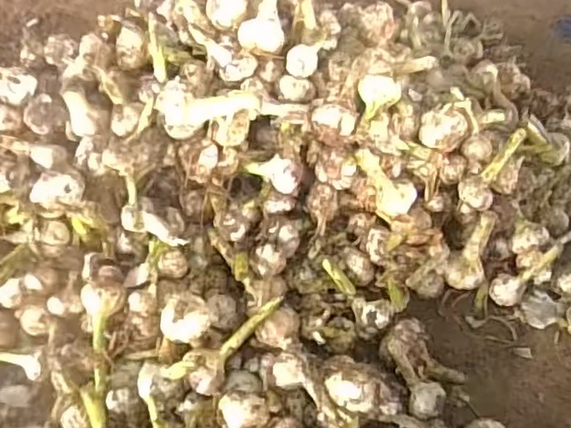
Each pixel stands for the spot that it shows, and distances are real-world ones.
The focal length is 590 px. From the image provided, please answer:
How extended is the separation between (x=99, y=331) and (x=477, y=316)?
525 mm

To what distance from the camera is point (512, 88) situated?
1.086m

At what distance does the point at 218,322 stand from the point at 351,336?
0.177 m

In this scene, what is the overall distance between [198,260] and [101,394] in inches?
8.18

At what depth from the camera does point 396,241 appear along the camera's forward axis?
796 mm

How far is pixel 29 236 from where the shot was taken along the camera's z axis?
789 millimetres

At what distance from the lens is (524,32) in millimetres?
1278

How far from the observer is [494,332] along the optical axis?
83.6cm

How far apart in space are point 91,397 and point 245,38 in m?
0.495

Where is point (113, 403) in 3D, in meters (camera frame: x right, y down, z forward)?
(-0.202, 0.227, 0.714)

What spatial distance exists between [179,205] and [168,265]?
8.6 cm

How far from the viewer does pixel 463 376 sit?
0.786m

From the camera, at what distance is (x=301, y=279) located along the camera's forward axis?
2.672 ft

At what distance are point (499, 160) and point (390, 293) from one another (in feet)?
0.789

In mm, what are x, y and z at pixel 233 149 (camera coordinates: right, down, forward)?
(-69, -87, 823)

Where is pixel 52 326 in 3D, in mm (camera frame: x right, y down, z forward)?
(-294, 145, 771)

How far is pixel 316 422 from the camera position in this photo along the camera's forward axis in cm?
68.4

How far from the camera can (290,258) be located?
0.844 meters
